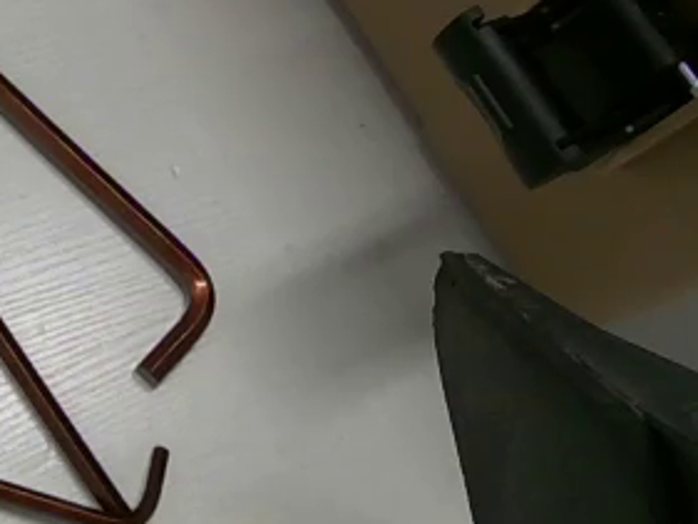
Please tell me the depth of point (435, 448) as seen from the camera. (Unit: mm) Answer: Roughly 389 mm from the viewpoint.
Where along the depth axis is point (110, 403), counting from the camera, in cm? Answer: Depth: 34.3 cm.
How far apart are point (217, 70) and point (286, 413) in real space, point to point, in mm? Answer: My estimate is 145 mm.
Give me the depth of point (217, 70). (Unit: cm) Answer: About 40.6 cm.
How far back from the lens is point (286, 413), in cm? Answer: Roughly 36.9 cm from the viewpoint.
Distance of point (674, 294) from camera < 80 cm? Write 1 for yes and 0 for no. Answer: 1
